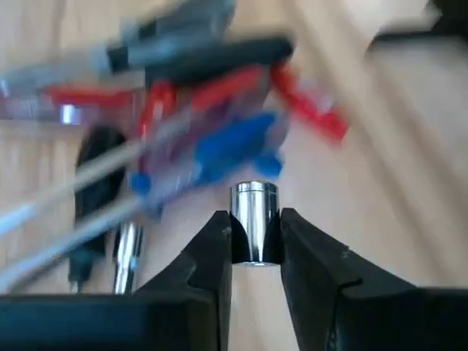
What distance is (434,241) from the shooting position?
0.673ft

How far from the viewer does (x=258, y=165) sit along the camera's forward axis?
208 mm

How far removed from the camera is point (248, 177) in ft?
0.688

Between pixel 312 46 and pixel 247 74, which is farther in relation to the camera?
pixel 312 46

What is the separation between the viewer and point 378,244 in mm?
199

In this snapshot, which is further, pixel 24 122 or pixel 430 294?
pixel 24 122

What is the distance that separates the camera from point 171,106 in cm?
21.1

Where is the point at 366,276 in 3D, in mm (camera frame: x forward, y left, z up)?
(64, -26, -20)

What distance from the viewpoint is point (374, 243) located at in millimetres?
199

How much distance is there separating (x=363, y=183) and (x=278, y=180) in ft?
0.195

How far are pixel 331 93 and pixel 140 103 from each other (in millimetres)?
150

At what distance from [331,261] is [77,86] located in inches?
8.85

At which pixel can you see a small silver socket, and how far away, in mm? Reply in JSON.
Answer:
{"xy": [253, 234], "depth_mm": 98}

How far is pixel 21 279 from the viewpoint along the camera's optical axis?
16.0 cm

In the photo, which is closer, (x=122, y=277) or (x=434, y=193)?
(x=122, y=277)

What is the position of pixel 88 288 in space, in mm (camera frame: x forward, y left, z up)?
(162, 77, -59)

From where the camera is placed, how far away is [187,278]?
0.063 metres

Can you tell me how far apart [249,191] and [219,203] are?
0.319 ft
